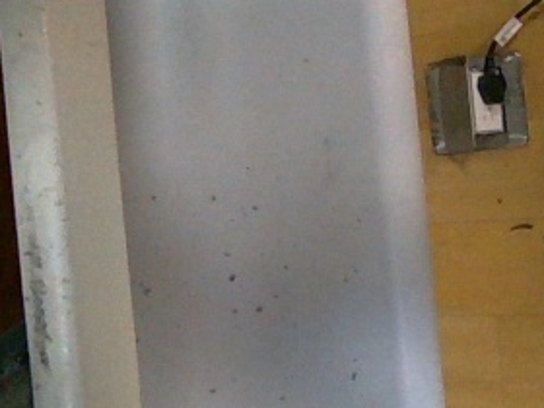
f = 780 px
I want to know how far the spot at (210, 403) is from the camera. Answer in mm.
Approximately 275 mm.
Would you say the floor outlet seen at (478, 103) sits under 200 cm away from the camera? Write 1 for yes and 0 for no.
1
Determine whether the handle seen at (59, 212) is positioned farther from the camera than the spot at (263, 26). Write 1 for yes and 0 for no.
0
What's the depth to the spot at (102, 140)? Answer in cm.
Approximately 10.1 cm.
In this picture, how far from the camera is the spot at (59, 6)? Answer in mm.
Approximately 95 mm.
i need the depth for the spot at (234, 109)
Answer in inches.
Approximately 10.4 in.
